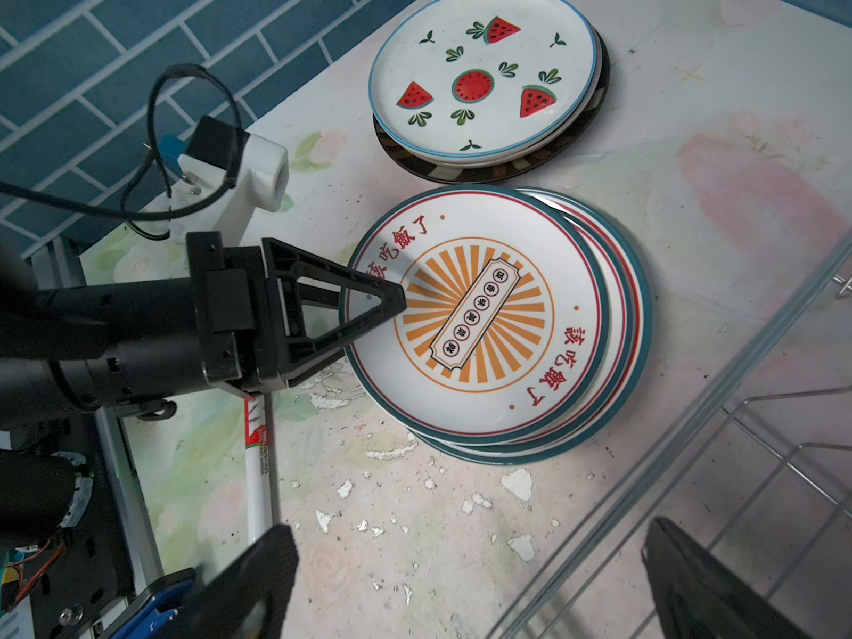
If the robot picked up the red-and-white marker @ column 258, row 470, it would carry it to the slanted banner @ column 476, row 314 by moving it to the right in the frame.
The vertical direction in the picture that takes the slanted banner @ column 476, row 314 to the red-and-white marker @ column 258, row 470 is down.
